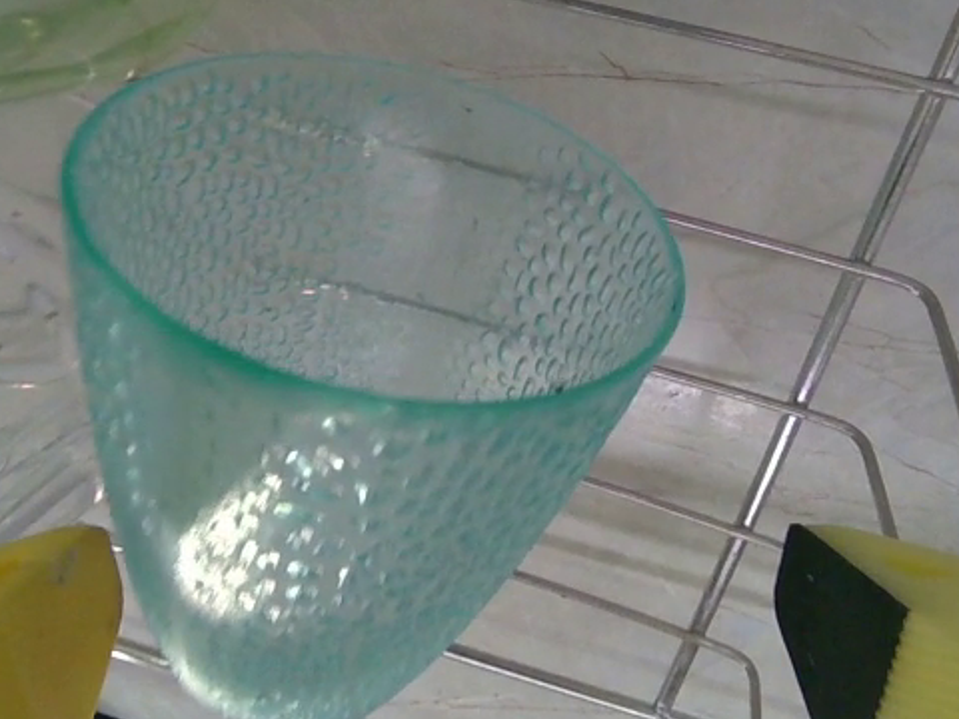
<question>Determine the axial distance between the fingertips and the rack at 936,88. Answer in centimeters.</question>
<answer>Roughly 7.8 centimeters.</answer>
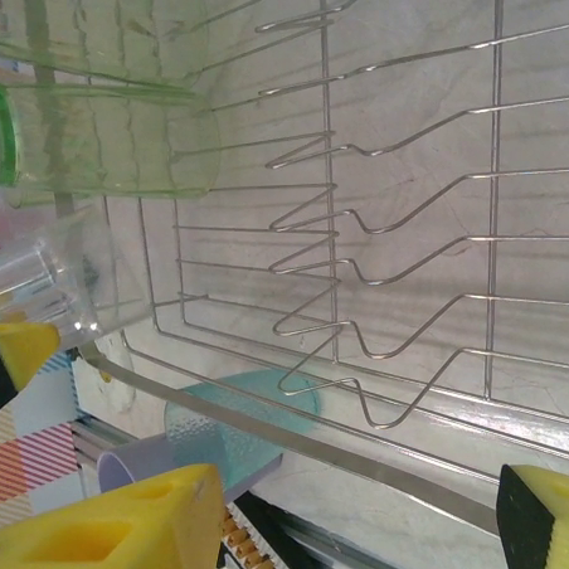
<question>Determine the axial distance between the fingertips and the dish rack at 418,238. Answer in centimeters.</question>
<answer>Roughly 22.5 centimeters.</answer>
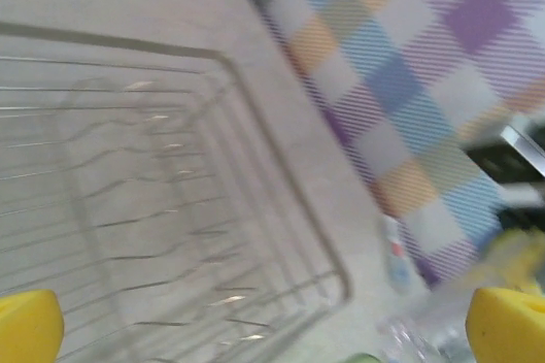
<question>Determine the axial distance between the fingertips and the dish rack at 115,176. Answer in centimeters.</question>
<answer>Roughly 30.6 centimeters.</answer>
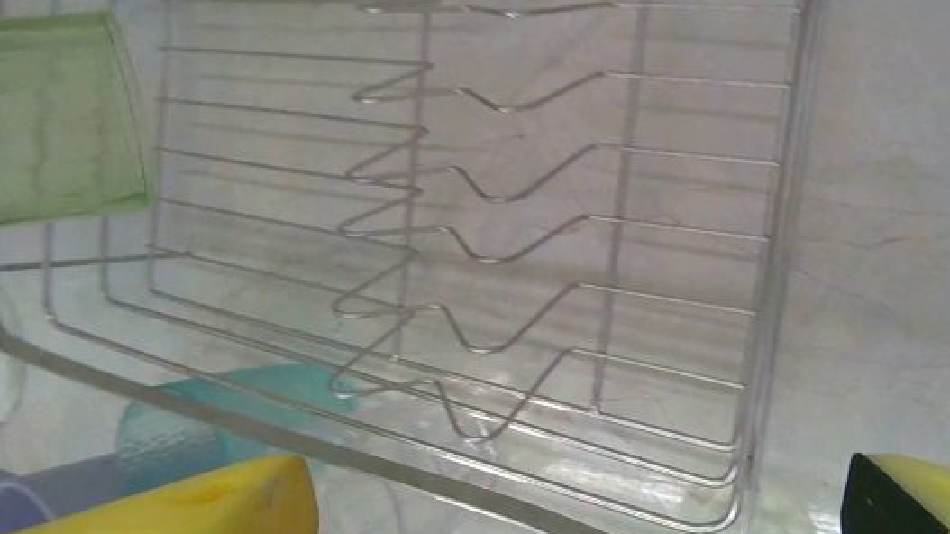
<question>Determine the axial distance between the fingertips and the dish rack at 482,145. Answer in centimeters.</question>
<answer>Roughly 27.3 centimeters.</answer>
